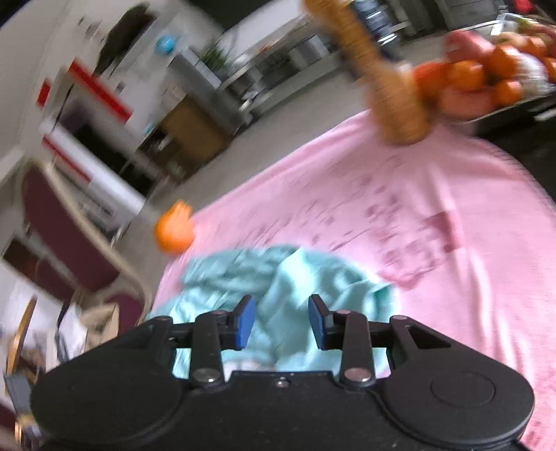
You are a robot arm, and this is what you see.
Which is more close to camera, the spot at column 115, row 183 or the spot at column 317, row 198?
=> The spot at column 317, row 198
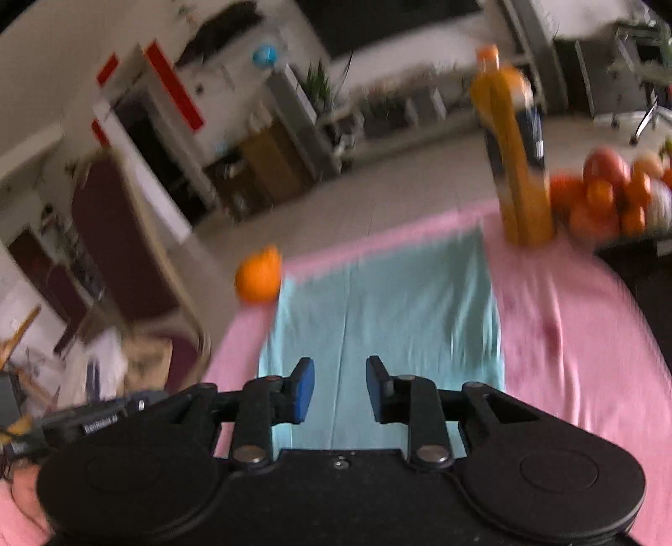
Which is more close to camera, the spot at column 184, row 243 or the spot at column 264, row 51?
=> The spot at column 264, row 51
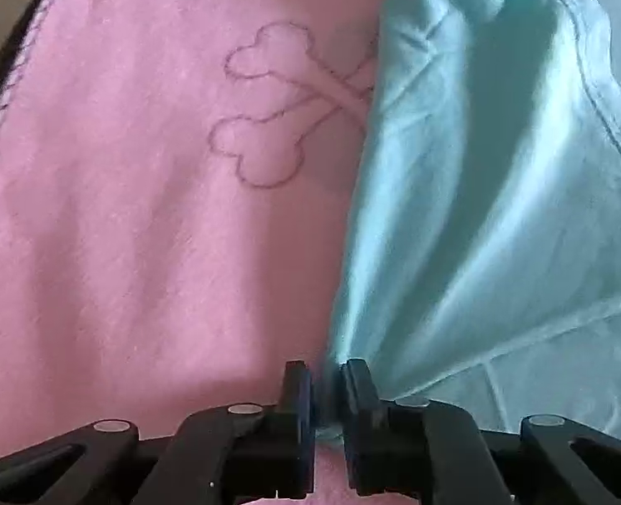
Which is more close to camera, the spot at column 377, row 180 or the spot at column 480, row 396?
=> The spot at column 480, row 396
